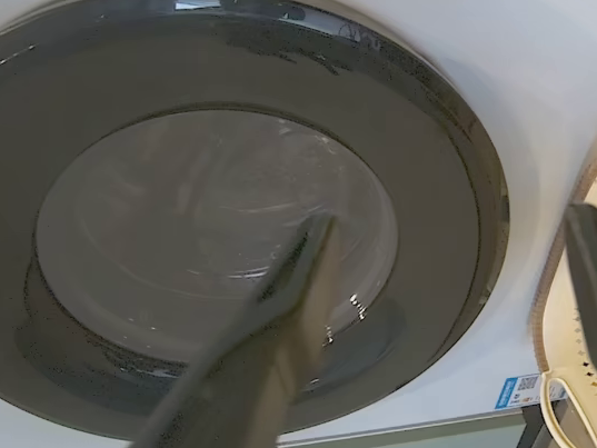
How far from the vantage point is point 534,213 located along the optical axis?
0.510 metres

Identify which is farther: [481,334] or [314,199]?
[481,334]

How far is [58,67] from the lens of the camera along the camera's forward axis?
37.0 centimetres

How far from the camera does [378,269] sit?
0.545 metres

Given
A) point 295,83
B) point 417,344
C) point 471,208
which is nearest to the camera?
point 295,83

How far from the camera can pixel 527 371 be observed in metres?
0.669

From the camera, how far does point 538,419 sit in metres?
0.776

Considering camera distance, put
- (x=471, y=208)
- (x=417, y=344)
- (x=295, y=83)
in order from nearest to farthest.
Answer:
(x=295, y=83) → (x=471, y=208) → (x=417, y=344)

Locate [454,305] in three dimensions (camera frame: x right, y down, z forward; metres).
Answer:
(0.148, 0.081, 0.521)

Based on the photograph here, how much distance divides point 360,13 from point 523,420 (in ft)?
2.059

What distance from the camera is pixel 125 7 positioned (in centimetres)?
34.0

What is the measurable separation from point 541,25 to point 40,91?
1.158 ft

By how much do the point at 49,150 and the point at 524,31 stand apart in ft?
1.169

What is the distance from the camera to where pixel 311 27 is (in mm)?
340

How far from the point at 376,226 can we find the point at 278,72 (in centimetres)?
20.6

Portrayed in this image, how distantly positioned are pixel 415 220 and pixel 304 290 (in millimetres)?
396

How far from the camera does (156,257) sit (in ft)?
1.761

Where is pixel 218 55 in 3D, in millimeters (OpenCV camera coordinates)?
(-50, -107, 362)

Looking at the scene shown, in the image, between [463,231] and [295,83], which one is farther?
[463,231]

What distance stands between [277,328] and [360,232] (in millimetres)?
452

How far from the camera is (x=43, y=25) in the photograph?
0.357m

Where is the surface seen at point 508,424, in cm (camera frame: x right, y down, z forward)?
(28.7, 28.2, 74.4)

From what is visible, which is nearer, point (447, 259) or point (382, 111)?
point (382, 111)
